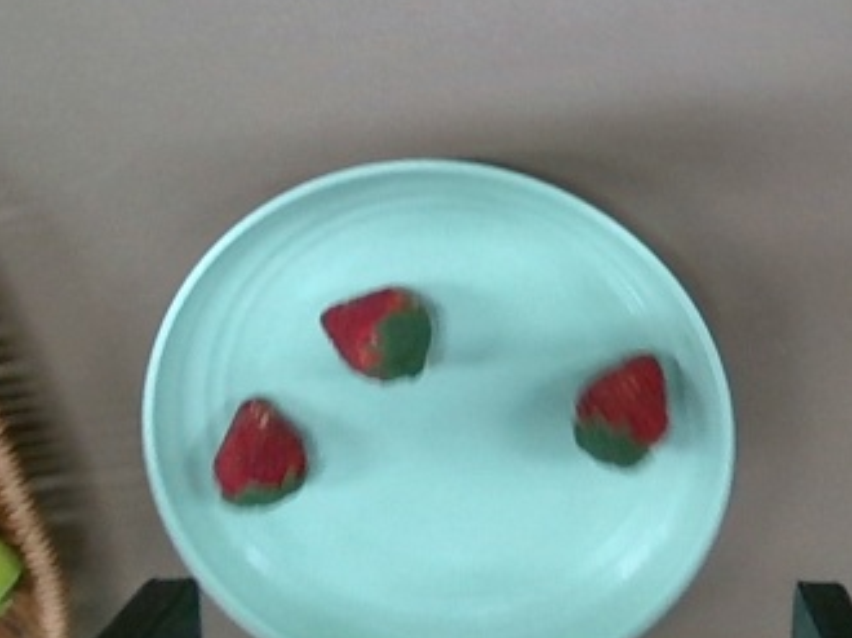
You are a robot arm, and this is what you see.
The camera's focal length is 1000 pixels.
Q: Suppose you drive the end effector forward by 10 in. Would you still come up short of the plate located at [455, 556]?
A: no
Q: Give me the side offset to the small red strawberry located at [620, 422], measured from the fingertips.
A: right: 1.2 in
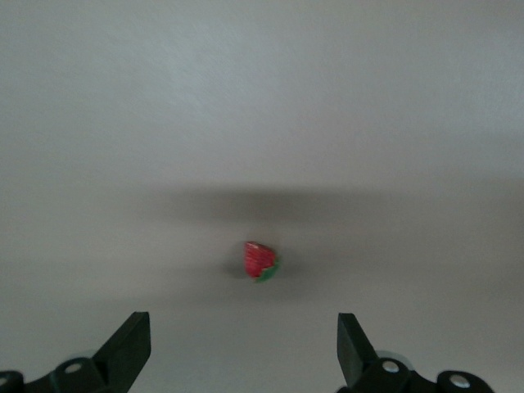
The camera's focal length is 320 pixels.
Q: Suppose you drive the end effector forward by 10 in. Would you still come up short of the small red strawberry?
A: no
Q: Give me the side offset to the small red strawberry, measured from the fingertips.
A: right: 0.3 in
